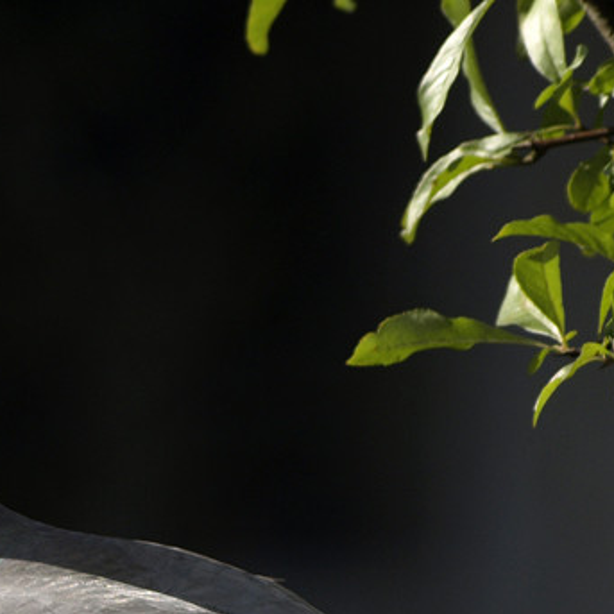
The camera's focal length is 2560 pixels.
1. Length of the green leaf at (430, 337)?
~6.3 cm.
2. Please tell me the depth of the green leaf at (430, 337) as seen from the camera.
~85.6 cm.
